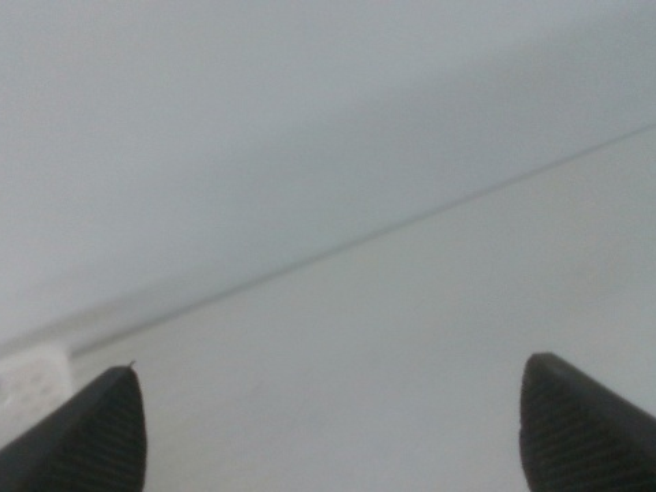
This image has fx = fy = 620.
sensor-to-spot at column 233, row 189 distance (centimeters): 57
the spot at column 84, row 409 distance from lens (centimeters): 10
the spot at column 612, row 297 range from camera (centimeters): 60
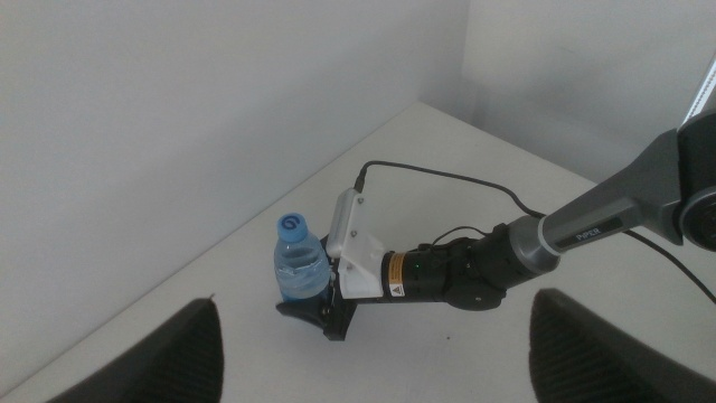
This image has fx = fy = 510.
sensor-to-spot at column 308, row 204 distance (centimeters): 79
the spot at column 196, row 281 distance from lens (centimeters): 71
the spot at column 178, row 56 range from camera (centimeters): 55
